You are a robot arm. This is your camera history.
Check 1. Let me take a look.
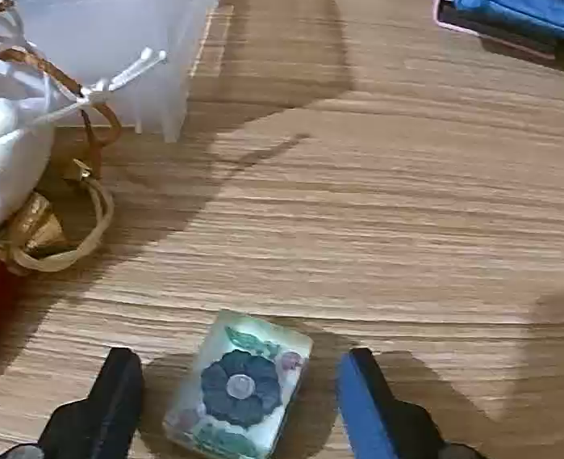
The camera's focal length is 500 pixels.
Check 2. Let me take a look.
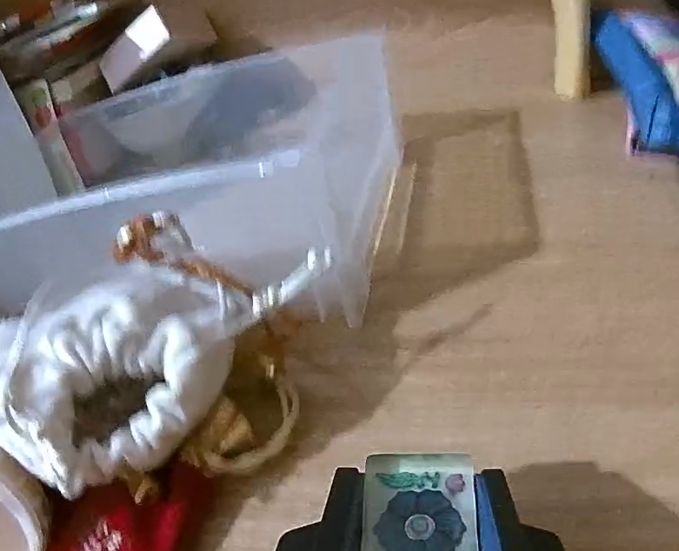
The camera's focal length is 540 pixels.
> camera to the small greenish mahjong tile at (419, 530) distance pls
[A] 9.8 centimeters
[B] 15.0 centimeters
A
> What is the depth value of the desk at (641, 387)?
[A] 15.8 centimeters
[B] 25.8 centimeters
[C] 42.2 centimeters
A
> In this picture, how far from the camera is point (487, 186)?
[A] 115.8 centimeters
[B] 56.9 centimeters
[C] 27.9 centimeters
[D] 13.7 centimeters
C
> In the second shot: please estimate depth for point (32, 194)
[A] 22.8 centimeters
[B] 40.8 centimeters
B
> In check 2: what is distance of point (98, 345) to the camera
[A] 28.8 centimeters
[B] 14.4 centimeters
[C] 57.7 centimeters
B
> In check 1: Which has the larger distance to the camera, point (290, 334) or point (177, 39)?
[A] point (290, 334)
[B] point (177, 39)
B
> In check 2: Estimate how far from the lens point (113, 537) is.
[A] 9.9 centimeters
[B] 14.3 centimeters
B
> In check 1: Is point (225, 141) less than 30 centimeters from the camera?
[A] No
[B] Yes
B
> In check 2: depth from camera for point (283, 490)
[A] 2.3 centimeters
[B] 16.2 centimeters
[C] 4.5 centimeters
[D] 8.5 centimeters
B
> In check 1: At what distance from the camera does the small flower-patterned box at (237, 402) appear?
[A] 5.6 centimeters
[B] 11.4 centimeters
B
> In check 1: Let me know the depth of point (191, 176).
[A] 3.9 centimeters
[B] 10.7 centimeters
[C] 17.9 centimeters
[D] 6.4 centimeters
C
